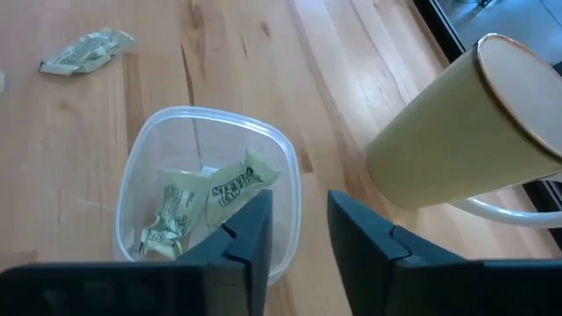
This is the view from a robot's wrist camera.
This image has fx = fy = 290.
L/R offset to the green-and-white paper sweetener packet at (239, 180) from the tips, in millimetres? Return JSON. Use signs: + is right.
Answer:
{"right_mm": -35}
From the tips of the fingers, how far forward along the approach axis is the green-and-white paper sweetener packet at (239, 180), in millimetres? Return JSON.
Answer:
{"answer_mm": 62}
